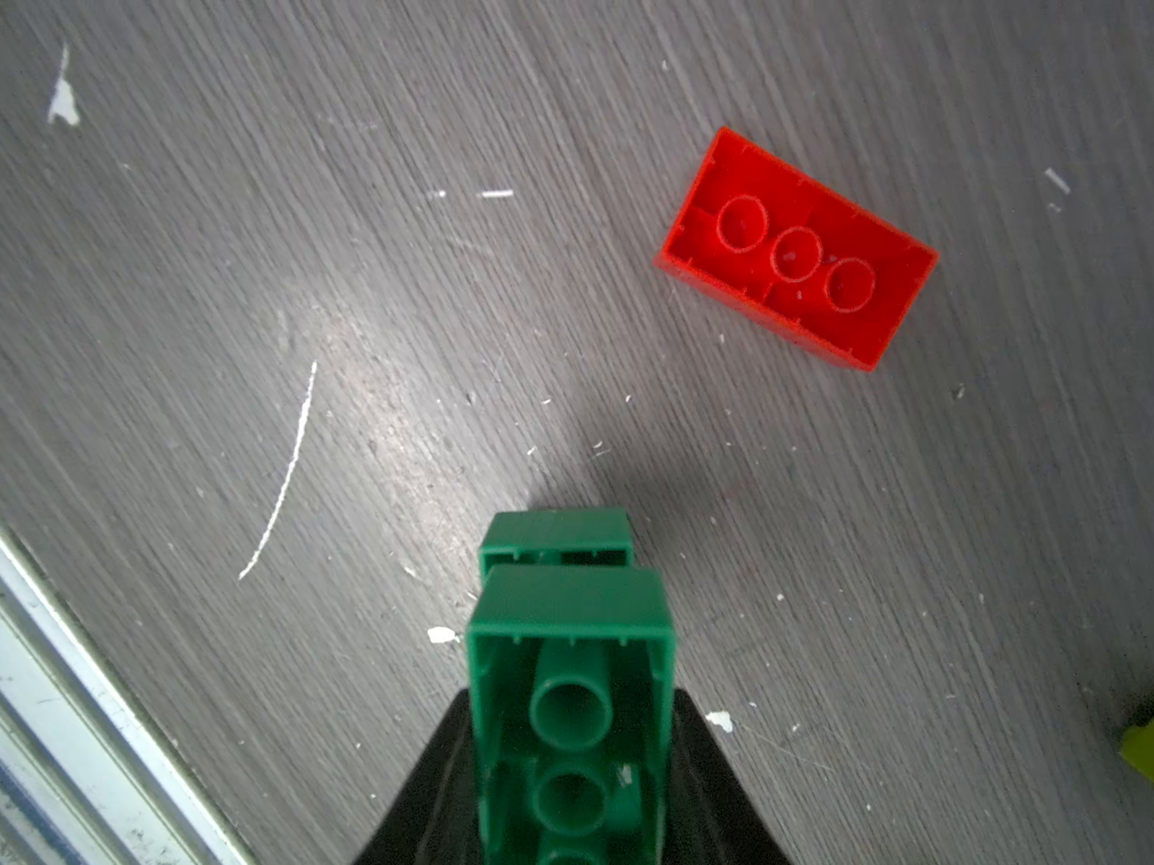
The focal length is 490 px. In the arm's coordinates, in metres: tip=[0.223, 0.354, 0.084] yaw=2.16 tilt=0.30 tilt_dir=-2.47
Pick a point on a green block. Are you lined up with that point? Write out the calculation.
Green block: pixel (570, 628)
Where the gripper would land: (587, 712)
Error right in the image: about -0.002 m
Error up in the image: about 0.027 m
Image right, in the arm's axes = (cos(yaw), sin(yaw)) = (cos(2.16), sin(2.16)) = (-0.556, 0.831)
Image up, in the arm's axes = (-sin(yaw), cos(yaw)) = (-0.831, -0.556)
Move = error right * image right + error up * image up = -0.002 * (-0.556, 0.831) + 0.027 * (-0.831, -0.556) = (-0.021, -0.017) m
Goal = tip + move = (0.223, 0.354) + (-0.021, -0.017) = (0.202, 0.337) m
Length of the move = sqrt((-0.021)^2 + (-0.017)^2) = 0.027 m
Lined up (within 0.02 m)? 0.027 >= 0.02, so no
